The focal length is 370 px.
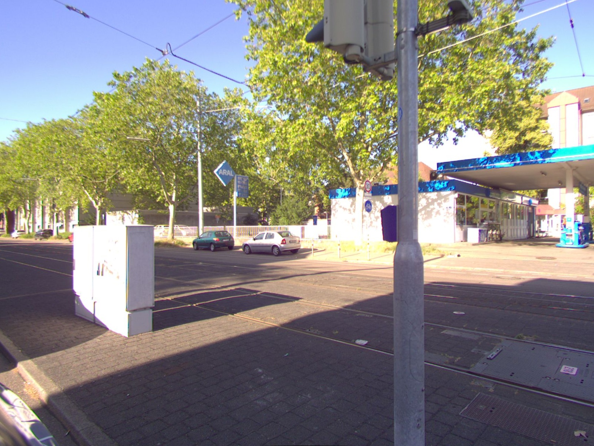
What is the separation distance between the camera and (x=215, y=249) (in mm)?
25768

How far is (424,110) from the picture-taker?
6.28 feet

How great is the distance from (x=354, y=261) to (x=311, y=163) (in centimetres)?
749

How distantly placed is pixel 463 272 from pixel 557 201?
47029mm

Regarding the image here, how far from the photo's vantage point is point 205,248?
26.6m

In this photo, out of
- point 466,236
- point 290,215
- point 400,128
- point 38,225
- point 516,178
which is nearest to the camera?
point 400,128

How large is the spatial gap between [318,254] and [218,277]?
11.5 meters

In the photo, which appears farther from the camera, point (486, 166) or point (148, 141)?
point (148, 141)

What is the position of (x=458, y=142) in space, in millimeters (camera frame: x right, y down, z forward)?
(8913, -4278, 20137)

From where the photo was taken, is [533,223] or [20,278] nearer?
[20,278]

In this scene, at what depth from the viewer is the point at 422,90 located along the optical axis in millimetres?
1902

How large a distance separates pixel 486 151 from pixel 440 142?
37205 millimetres

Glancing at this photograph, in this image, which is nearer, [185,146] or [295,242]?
[295,242]

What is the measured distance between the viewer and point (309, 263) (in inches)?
630

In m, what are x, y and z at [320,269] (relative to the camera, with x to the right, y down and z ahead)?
(0.83, 1.55, 12.62)

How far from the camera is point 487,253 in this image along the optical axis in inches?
705

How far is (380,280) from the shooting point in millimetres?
9411

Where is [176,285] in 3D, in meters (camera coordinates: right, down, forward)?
(-2.92, 1.48, 9.12)

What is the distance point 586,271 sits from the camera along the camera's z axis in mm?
12060

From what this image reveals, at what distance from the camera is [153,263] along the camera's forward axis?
4809mm

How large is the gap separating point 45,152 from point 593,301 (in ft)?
158

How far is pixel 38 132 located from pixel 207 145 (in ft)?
94.5

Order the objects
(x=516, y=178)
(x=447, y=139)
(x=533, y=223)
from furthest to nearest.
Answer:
(x=533, y=223)
(x=516, y=178)
(x=447, y=139)
